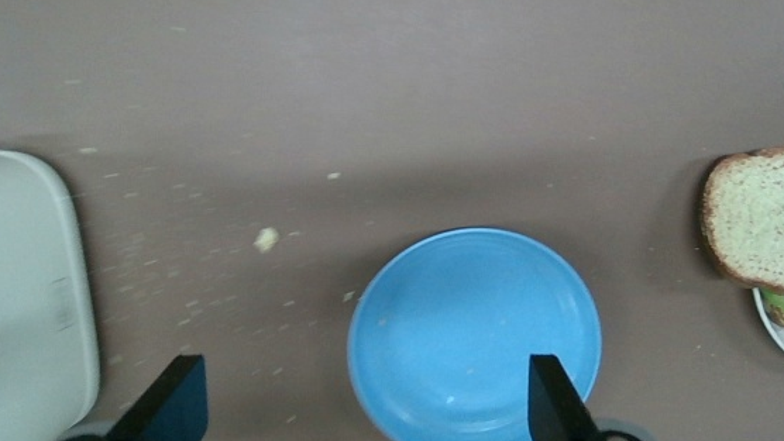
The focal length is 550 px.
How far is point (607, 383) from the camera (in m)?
0.461
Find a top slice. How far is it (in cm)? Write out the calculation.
Position in the image: (776, 203)
Opposite edges: (776, 148), (776, 290)
Apparent size = 290 - 148 = 142 px
Physical size ≈ 10.7 cm
Distance = focal length × physical size / apparent size = 550 × 10.7 / 142 = 41.4 cm
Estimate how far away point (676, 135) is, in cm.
43.6
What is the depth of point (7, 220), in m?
0.361
